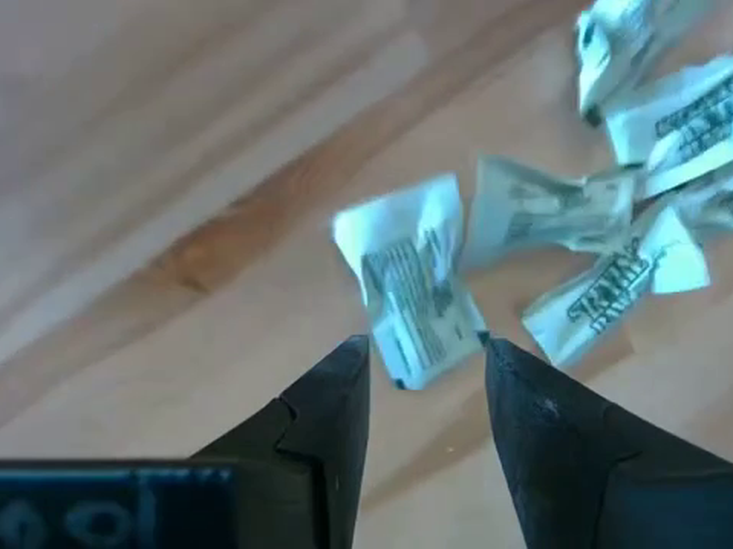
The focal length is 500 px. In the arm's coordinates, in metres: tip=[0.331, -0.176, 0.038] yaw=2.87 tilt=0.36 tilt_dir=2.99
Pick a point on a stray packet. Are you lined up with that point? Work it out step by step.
Stray packet: pixel (397, 233)
Where the gripper would land: (386, 315)
Error right in the picture: about 0.003 m
Error up in the picture: about 0.023 m
Picture right, in the arm's axes = (cos(yaw), sin(yaw)) = (cos(2.87), sin(2.87)) = (-0.963, 0.268)
Picture up, in the arm's axes = (-sin(yaw), cos(yaw)) = (-0.268, -0.963)
Move = error right * picture right + error up * picture up = 0.003 * (-0.963, 0.268) + 0.023 * (-0.268, -0.963) = (-0.009, -0.021) m
New position = tip + move = (0.331, -0.176) + (-0.009, -0.021) = (0.322, -0.197) m
Distance to move = sqrt((-0.009)^2 + (-0.021)^2) = 0.023 m
Lined up (within 0.02 m)? 0.023 >= 0.02, so no
